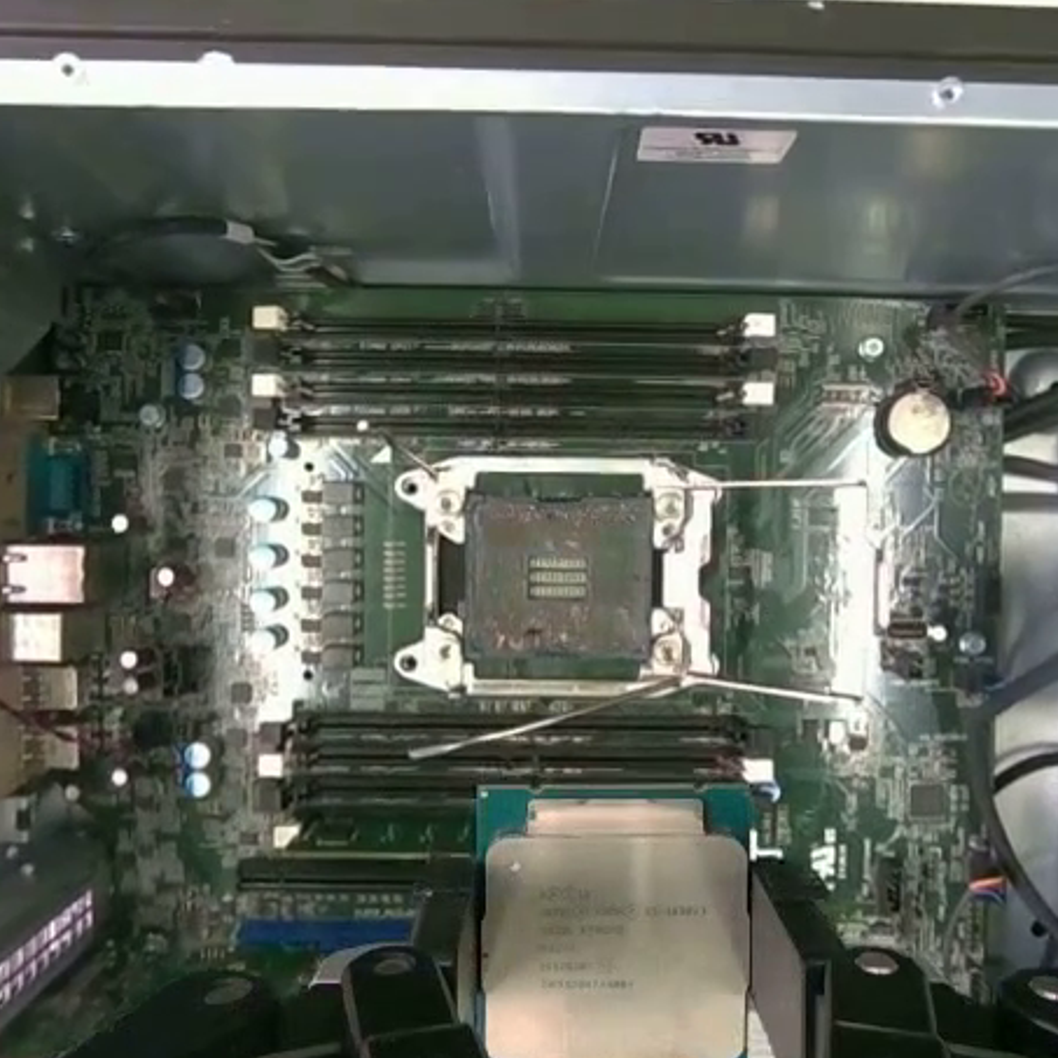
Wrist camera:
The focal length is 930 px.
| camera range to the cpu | 0.15 m |
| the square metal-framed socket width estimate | 0.09 m |
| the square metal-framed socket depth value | 0.29 m |
